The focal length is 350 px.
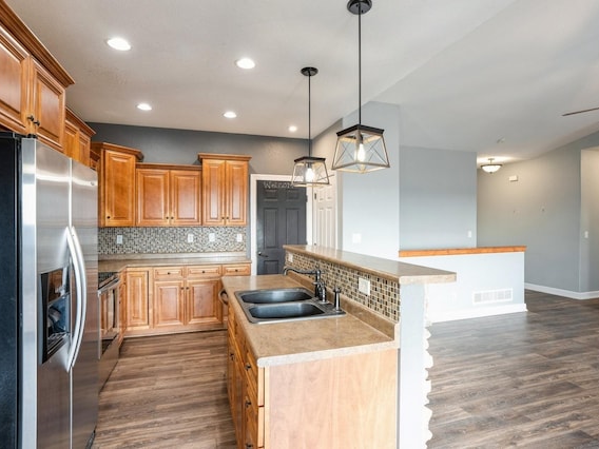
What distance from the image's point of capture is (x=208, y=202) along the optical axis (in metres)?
4.78

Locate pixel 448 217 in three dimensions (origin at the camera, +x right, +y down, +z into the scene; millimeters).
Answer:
(2796, -127, 6412)

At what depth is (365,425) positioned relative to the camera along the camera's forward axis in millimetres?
1551

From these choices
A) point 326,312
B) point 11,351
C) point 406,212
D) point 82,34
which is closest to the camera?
point 11,351

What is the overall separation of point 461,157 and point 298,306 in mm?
5471

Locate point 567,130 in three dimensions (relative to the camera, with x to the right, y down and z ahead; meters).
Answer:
(4.60, -1.61, 5.80)

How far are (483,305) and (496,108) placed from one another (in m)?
2.89

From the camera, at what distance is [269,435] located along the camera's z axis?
1.41 metres

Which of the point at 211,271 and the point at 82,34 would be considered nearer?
the point at 82,34

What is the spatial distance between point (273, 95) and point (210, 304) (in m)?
2.68

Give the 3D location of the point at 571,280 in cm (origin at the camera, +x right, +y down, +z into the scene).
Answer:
(517, 107, 644)

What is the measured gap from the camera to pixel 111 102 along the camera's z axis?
392 cm

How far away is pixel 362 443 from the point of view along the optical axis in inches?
60.9

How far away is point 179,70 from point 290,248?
73.2 inches

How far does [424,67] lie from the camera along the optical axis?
3.69 metres

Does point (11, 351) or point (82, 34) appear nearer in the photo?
point (11, 351)

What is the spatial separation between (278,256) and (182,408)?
2812 mm

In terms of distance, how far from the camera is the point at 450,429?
92.7 inches

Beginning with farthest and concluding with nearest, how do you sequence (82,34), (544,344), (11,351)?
(544,344) → (82,34) → (11,351)

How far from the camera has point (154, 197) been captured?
15.4 ft

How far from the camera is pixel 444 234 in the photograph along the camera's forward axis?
6.39m

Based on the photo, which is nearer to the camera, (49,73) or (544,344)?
(49,73)

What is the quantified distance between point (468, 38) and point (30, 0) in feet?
11.2
